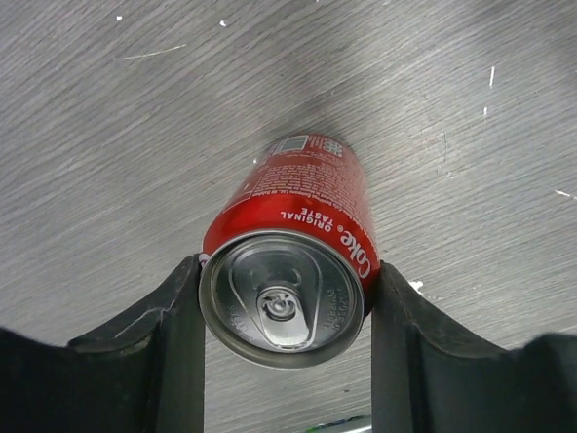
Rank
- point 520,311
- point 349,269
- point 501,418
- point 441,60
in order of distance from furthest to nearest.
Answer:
point 520,311 → point 441,60 → point 349,269 → point 501,418

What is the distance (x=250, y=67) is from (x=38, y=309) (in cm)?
25.2

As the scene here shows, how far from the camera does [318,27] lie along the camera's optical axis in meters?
0.190

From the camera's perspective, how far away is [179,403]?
0.092 metres

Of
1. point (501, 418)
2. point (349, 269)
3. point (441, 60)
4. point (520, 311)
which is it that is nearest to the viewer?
point (501, 418)

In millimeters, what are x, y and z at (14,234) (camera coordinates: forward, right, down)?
(271, -194, 13)

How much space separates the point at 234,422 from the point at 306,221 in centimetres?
27.5

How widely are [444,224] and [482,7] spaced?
0.113 m

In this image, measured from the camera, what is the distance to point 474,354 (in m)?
0.061

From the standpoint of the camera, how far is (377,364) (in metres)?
0.111

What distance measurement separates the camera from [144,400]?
0.070 m

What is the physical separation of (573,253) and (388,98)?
144mm

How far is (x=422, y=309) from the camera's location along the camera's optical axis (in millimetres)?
94

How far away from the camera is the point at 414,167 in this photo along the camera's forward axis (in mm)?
212

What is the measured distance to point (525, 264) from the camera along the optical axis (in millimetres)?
226

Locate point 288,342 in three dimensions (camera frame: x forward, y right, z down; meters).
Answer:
(0.129, 0.000, 0.043)

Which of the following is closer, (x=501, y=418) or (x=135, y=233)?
(x=501, y=418)

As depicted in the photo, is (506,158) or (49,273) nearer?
(506,158)

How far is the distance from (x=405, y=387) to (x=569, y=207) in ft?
0.615

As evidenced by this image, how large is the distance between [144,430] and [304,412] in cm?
26.3

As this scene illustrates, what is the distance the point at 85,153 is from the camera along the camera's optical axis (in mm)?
237

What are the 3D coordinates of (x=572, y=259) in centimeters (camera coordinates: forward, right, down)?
(22.1, 17.0, 2.6)

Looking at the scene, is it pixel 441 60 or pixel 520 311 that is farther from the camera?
pixel 520 311
